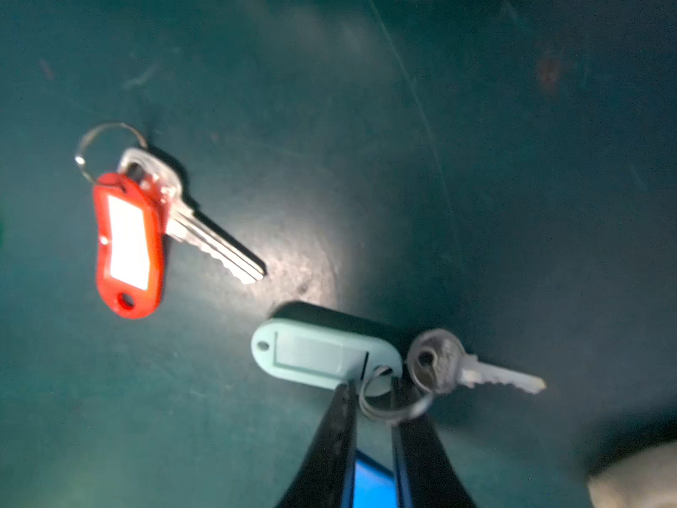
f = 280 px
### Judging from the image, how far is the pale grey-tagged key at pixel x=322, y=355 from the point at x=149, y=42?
3.9 inches

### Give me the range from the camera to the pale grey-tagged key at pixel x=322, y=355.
3.7 inches

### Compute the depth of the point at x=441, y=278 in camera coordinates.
3.4 inches

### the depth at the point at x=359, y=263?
3.5 inches

